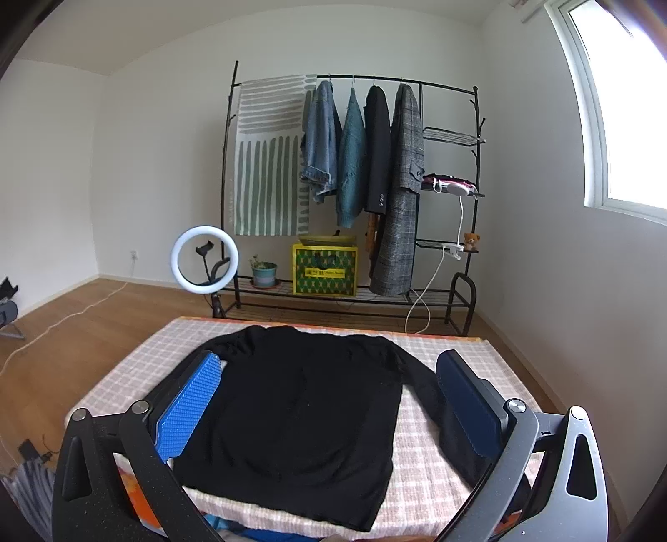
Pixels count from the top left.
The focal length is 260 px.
Q: What distance separates the surface at 174,140 from the camera?
A. 5.0 ft
B. 11.1 ft
A: A
Q: Which is nearer in depth, the surface at 397,237 or the surface at 505,300?
A. the surface at 505,300
B. the surface at 397,237
A: B
Q: Give me the range from the camera to the surface at 388,119.
A. 3.1 ft
B. 0.6 ft
C. 1.4 ft
A: A
Q: Can you tell how far the surface at 265,204 is from the camera?
A. 15.2 ft
B. 4.2 ft
C. 9.9 ft
D. 6.5 ft
A: B
